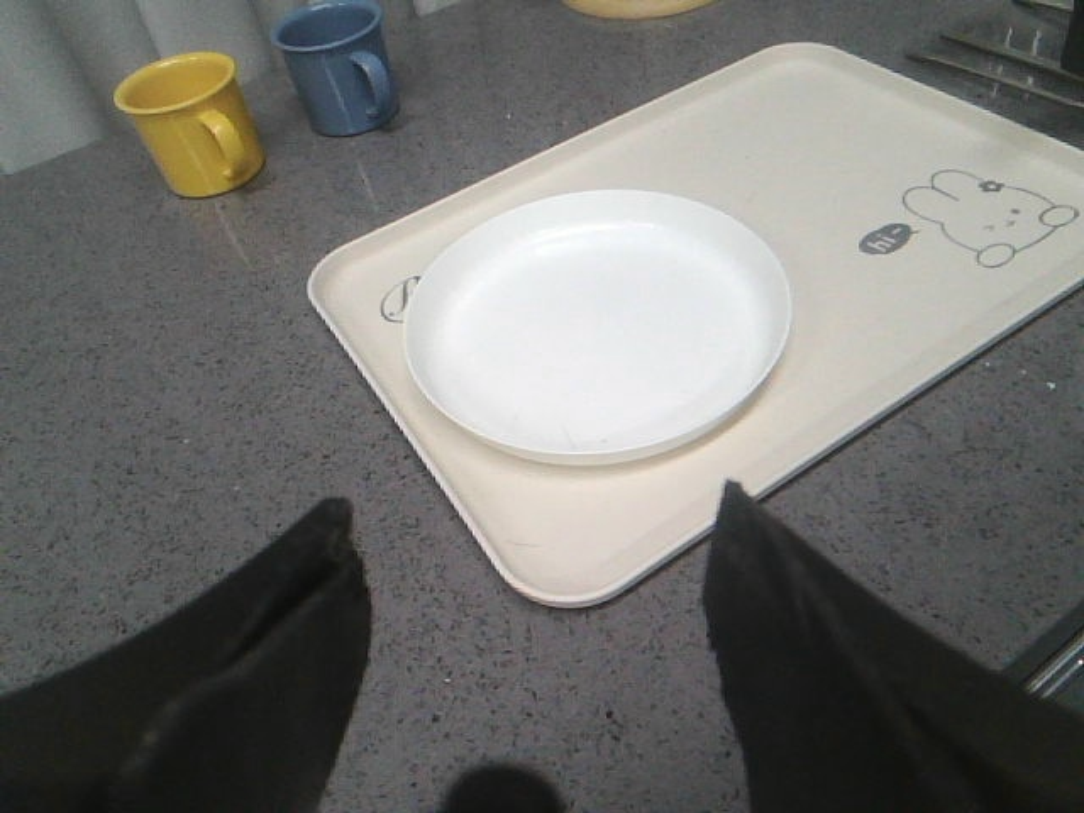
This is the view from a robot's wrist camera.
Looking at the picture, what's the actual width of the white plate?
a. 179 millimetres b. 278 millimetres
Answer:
a.
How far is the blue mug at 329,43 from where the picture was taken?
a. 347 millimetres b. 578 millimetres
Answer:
b.
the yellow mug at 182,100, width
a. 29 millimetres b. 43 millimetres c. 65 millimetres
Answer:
c.
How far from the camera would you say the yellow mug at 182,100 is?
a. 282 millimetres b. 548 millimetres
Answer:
b.
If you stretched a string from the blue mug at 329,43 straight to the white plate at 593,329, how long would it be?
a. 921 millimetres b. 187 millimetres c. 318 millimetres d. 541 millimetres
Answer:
c.
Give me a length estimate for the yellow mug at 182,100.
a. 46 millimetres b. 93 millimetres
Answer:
b.
